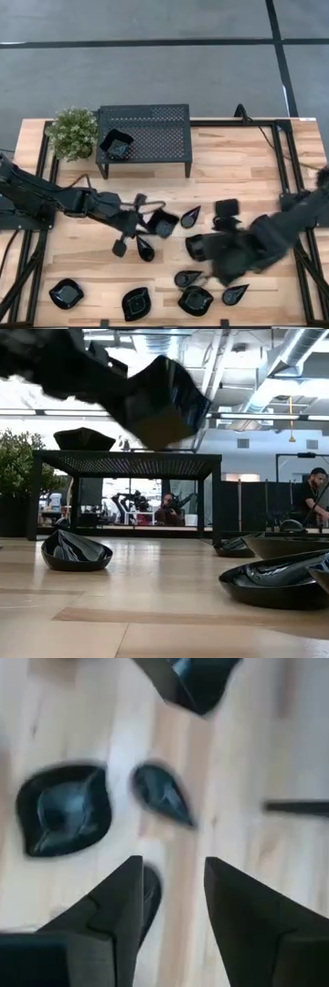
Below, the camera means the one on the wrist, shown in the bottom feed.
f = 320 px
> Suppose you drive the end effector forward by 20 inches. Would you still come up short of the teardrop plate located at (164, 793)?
Nope.
